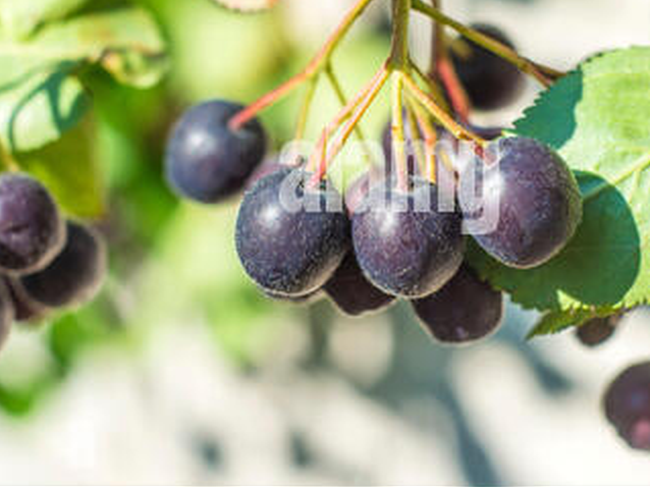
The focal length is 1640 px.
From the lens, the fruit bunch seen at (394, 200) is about 0.134m away.
